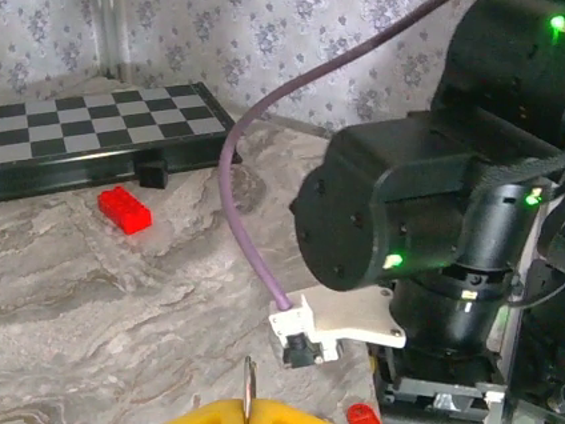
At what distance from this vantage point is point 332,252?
0.769 feet

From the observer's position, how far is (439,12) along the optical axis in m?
0.700

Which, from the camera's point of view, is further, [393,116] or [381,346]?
[393,116]

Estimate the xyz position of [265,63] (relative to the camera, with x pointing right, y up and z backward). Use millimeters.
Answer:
(-28, 236, -845)

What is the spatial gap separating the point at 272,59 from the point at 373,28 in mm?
169

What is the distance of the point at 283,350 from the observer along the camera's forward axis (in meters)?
0.303

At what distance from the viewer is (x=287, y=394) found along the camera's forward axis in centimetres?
40.7

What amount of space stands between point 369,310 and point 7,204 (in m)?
0.459

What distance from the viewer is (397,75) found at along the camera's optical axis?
76.3 centimetres

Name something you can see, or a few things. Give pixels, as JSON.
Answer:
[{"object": "keyring", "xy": [247, 383]}]

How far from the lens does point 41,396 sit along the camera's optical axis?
380mm

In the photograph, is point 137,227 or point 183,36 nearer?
point 137,227

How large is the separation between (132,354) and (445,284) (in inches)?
10.80

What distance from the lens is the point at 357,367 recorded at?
1.429 ft

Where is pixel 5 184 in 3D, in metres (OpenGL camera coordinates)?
(-0.317, 0.032, -0.575)

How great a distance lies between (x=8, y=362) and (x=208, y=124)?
0.389m

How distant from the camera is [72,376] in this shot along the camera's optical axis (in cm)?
39.8

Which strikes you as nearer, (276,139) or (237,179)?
(237,179)
